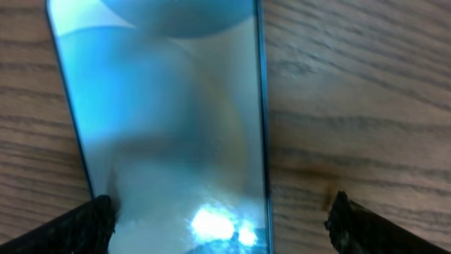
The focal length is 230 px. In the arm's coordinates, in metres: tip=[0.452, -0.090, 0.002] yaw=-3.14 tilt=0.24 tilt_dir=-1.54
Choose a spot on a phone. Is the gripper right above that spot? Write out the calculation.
Phone: pixel (162, 57)
Going straight down, the gripper lands at: (223, 208)
Gap right in the picture ≈ -0.023 m
Gap up in the picture ≈ 0.060 m
Picture right, in the arm's axes = (cos(yaw), sin(yaw)) = (cos(-3.14), sin(-3.14)) = (-1.000, -0.002)
Picture up, in the arm's axes = (-sin(yaw), cos(yaw)) = (0.002, -1.000)
Move = gap right * picture right + gap up * picture up = -0.023 * (-1.000, -0.002) + 0.060 * (0.002, -1.000) = (0.023, -0.060) m
Target = tip + move = (0.452, -0.090) + (0.023, -0.060) = (0.475, -0.150) m
Length of the move = sqrt(0.023^2 + (-0.060)^2) = 0.064 m
Lined up (within 0.02 m)? 0.064 >= 0.02, so no
